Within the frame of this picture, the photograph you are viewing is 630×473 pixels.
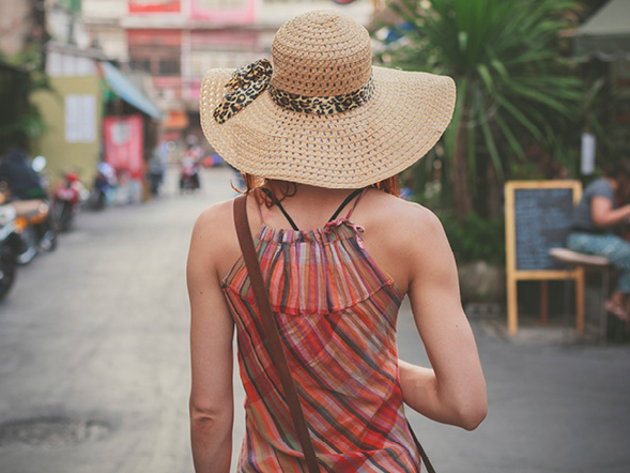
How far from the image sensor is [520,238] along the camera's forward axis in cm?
799

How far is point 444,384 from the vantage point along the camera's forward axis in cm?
166

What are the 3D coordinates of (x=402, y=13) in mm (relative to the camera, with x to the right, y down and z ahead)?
(886, -2253, 8846)

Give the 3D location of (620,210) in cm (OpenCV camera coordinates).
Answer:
(254, -22, 730)

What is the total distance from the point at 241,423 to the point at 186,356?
5.68 ft

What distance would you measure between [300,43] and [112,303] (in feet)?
25.9

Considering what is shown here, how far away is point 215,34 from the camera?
57747 millimetres

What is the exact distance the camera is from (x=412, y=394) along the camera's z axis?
5.76 feet

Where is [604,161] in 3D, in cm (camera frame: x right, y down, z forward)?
(297, -77, 901)

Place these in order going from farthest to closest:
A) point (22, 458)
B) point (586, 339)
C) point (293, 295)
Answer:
1. point (586, 339)
2. point (22, 458)
3. point (293, 295)

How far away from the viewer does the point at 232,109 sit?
1.80m

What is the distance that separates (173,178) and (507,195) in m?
36.1

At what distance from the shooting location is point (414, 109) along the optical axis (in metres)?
1.77

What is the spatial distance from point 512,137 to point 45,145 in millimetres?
17058

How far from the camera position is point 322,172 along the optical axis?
1632 mm

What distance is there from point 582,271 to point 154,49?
5362cm

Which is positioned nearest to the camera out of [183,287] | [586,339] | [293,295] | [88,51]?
[293,295]

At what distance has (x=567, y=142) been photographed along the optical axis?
8926mm

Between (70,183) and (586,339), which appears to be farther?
(70,183)

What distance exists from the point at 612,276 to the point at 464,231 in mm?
1538

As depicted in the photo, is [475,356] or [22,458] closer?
[475,356]

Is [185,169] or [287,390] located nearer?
[287,390]

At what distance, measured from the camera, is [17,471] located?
4336 mm
